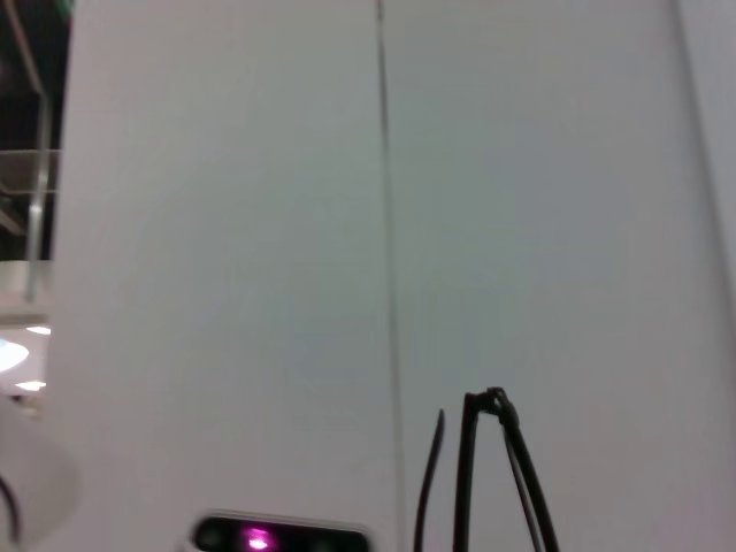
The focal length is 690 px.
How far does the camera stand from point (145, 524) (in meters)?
0.739

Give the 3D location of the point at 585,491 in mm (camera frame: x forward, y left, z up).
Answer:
(754, -226, -230)

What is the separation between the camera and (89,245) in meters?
0.820

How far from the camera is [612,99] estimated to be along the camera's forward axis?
0.847 meters

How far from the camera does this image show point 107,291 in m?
0.805

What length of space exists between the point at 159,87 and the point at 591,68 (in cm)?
53.1

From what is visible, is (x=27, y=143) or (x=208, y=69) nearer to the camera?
(x=208, y=69)

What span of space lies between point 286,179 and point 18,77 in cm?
316.1

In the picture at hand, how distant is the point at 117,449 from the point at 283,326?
219 mm

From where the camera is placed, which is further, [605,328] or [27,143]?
[27,143]

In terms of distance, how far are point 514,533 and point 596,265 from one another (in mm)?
313

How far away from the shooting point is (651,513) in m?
0.747

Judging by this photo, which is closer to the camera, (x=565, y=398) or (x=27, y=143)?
(x=565, y=398)

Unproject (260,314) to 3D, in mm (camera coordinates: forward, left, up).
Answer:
(799, 132, -42)

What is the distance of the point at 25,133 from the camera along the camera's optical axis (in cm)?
354.4

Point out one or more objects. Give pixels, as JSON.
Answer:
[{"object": "glasses", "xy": [465, 472]}]

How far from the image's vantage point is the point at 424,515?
2.443ft

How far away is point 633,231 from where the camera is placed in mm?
818
